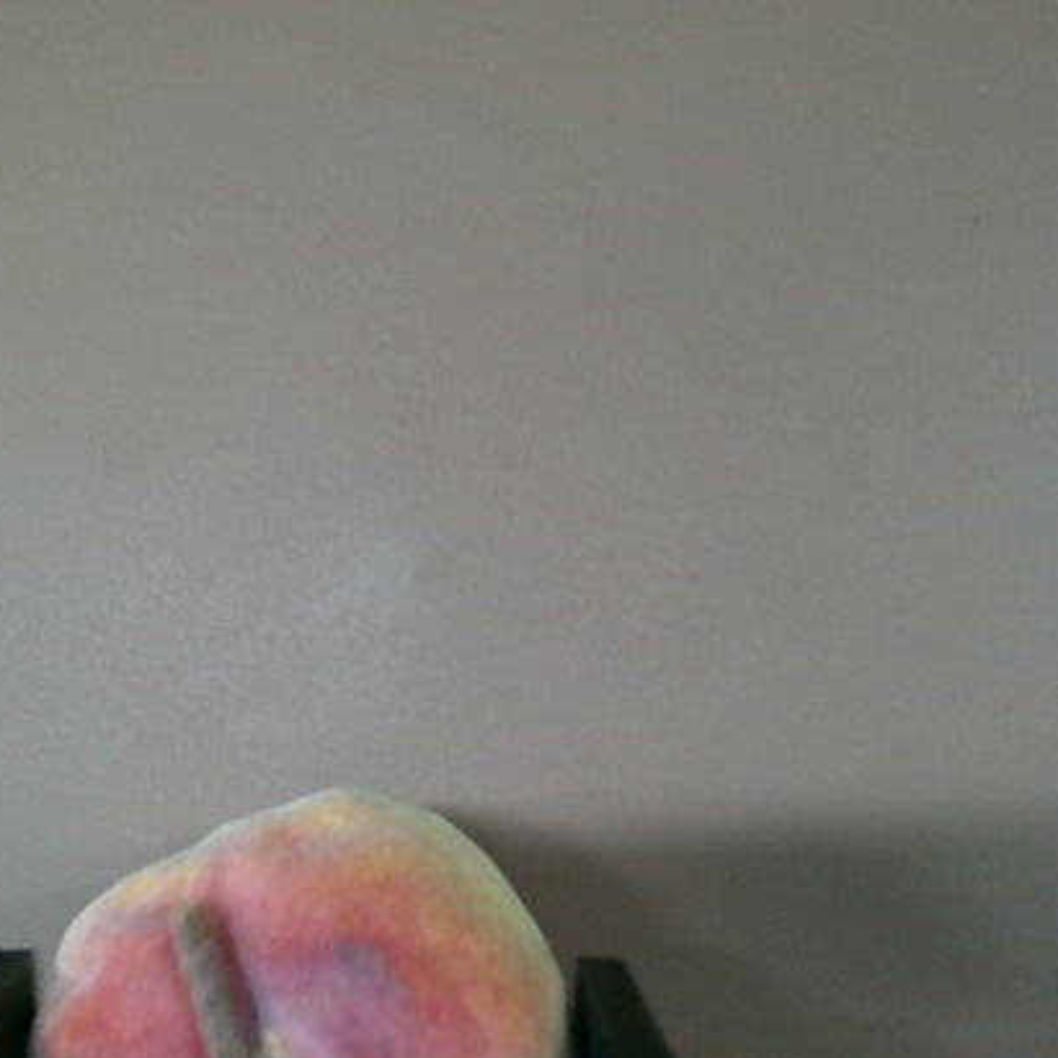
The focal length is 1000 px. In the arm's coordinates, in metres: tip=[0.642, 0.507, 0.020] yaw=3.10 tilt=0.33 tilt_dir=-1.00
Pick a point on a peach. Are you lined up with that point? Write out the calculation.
Peach: at (393, 966)
Where the gripper would land: (314, 986)
Gap right in the picture ≈ 0.020 m
Gap up in the picture ≈ 0.010 m
Picture right, in the arm's axes = (cos(yaw), sin(yaw)) = (cos(3.10), sin(3.10)) = (-0.999, 0.042)
Picture up, in the arm's axes = (-sin(yaw), cos(yaw)) = (-0.042, -0.999)
Move = gap right × picture right + gap up × picture up = 0.020 × (-0.999, 0.042) + 0.010 × (-0.042, -0.999) = (-0.020, -0.009) m
New position = tip + move = (0.642, 0.507) + (-0.020, -0.009) = (0.622, 0.498) m
Distance to move = √((-0.020)² + (-0.009)²) = 0.022 m
Lined up (within 0.02 m)? 0.022 ≥ 0.02, so no
